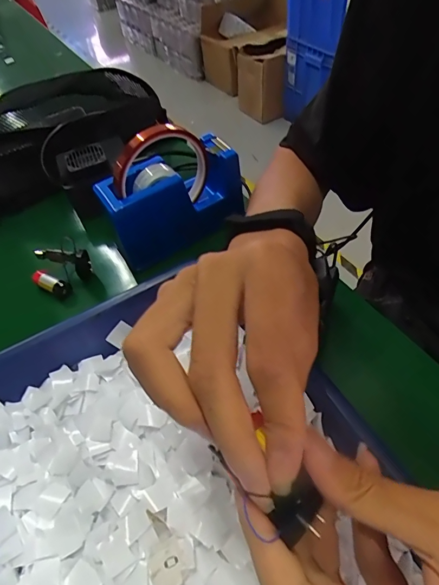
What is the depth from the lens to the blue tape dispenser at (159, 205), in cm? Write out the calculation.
Edge pixels: (110, 220), (237, 154)
True size across the line of sight: about 13.2 cm
Size in the image = sqrt((237 - 110)^2 + (220 - 154)^2) = 143 px
Focal length: about 390 px
Distance = focal length * true size / size in the image = 390 * 13.2 / 143 = 36.0 cm
